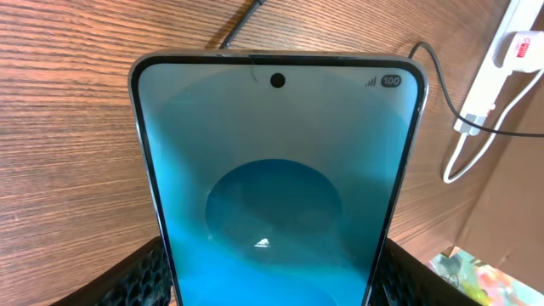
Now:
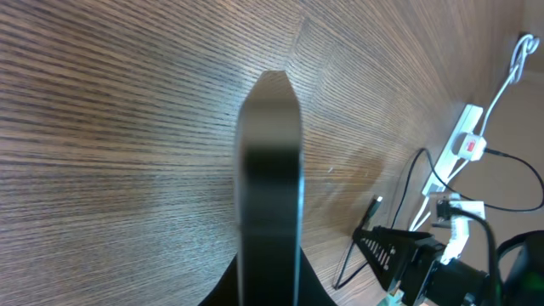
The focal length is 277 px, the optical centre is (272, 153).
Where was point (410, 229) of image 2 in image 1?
[442, 177]
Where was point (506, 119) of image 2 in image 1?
out of view
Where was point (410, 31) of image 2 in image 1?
out of view
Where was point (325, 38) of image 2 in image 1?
out of view
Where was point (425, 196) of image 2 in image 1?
[458, 133]
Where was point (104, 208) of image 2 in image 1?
out of view
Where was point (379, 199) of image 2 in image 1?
hidden
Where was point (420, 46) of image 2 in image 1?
out of view
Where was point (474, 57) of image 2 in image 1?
out of view
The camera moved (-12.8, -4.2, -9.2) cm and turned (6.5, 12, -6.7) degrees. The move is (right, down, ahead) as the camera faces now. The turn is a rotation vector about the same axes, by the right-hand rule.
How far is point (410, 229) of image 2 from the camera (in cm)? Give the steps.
In image 1: (442, 177)
Lens distortion: small
Without the rotation = (442, 177) rotated by (-6.5, -12, 6.7) degrees = (367, 220)
Shift in x = 367 - 410 = -43 px
Pixels from centre = 367 - 272 = 95 px
Depth = (focal length * move right - pixels from centre * move ahead) / shift = (277 * (-12.8) - 95 * (-9.2)) / (-43) = (-3545.6 - (-874)) / (-43) = -2671.6 / (-43) = 62.1 cm
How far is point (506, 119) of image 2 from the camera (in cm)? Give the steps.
In image 1: out of view, so can't triangulate
Depth ~ 81.9 cm
